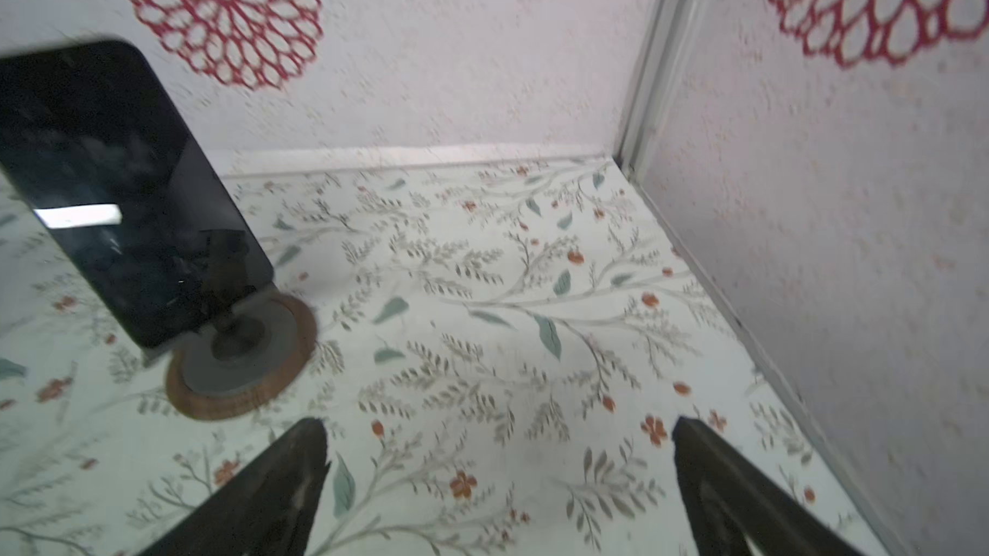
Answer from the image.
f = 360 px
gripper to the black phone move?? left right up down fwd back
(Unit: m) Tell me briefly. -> I'd say 0.208 m left, 0.042 m up and 0.125 m forward.
